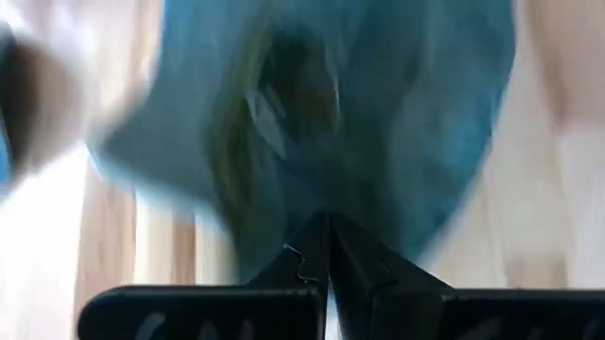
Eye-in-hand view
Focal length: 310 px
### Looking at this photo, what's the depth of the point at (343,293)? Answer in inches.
That's 3.2in.

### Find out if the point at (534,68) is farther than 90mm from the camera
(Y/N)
Y

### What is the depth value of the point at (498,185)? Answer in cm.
I'd estimate 20.0cm.

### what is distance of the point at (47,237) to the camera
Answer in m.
Depth: 0.237m.

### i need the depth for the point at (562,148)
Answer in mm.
Close to 190mm.

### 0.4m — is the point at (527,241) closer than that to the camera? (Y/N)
Y

